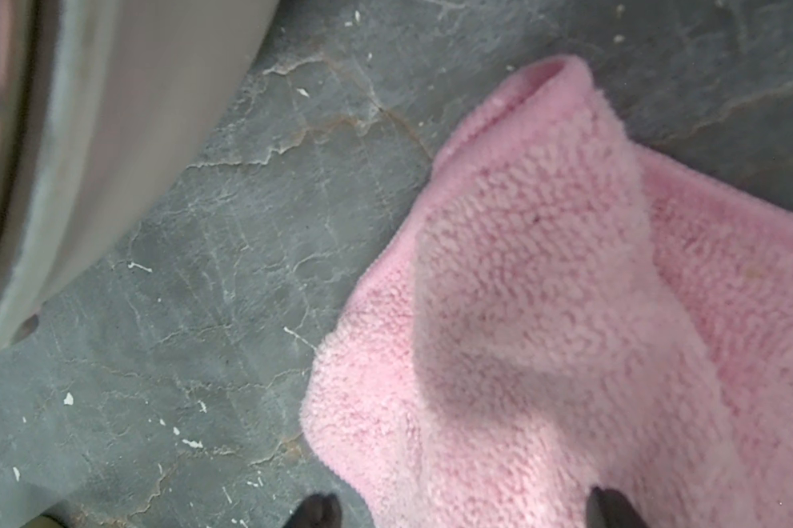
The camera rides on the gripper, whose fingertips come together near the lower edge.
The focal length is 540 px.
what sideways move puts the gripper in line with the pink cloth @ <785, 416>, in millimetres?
right 64

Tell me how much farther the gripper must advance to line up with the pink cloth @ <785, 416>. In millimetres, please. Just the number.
17

